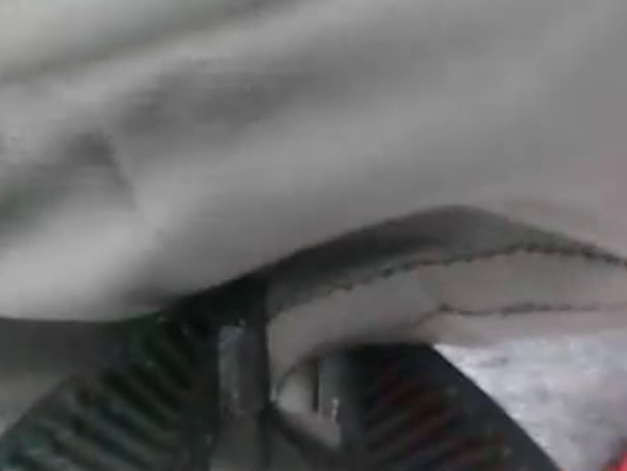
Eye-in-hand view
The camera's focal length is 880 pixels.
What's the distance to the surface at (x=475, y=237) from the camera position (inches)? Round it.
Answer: 5 in
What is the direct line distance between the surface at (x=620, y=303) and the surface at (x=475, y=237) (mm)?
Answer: 22 mm
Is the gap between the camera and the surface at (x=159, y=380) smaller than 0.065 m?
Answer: No
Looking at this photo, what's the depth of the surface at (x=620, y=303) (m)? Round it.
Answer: 0.12 m
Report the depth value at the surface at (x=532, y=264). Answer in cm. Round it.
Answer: 12 cm
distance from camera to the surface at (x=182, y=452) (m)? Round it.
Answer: 0.10 m
